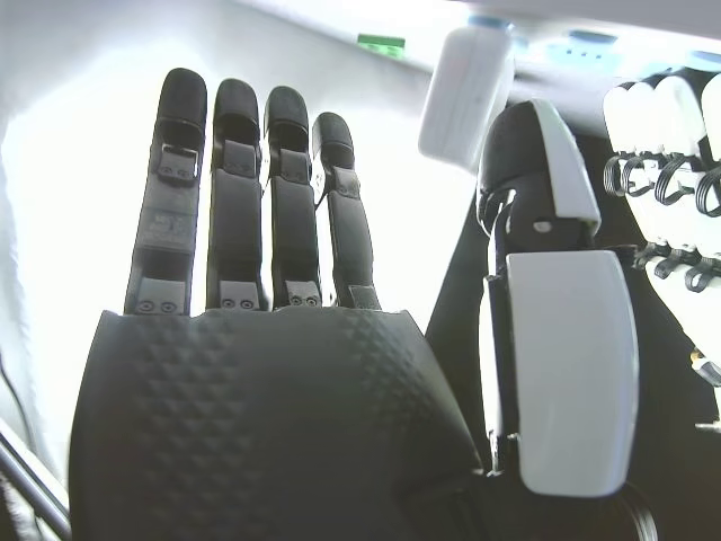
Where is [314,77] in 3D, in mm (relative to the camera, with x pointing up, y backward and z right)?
(244, -405, -54)

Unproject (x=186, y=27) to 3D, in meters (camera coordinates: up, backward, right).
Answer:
(0.255, -0.333, -0.171)

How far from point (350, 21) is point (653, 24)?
29.2 centimetres

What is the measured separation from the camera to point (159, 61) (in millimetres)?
334

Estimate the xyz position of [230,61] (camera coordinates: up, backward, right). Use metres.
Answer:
(0.237, -0.361, -0.136)

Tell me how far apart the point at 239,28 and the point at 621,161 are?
0.371 metres

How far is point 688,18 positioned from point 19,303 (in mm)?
533

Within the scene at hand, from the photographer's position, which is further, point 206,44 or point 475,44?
point 206,44

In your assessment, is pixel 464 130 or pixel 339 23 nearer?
pixel 464 130

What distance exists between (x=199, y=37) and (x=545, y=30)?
0.344m

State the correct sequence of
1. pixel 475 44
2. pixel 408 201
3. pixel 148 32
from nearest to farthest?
1. pixel 475 44
2. pixel 148 32
3. pixel 408 201

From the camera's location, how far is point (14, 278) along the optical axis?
344 millimetres

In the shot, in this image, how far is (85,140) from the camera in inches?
13.03

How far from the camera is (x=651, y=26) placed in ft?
0.377

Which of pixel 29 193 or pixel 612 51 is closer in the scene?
pixel 612 51

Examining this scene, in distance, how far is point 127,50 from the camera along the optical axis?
1.047 feet

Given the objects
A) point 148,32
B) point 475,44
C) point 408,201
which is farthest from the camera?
point 408,201

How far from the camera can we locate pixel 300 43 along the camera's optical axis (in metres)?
0.384

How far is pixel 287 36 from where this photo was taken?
0.377 m

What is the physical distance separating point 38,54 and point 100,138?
79mm

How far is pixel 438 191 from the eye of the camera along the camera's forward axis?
554mm

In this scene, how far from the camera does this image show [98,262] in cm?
37.1
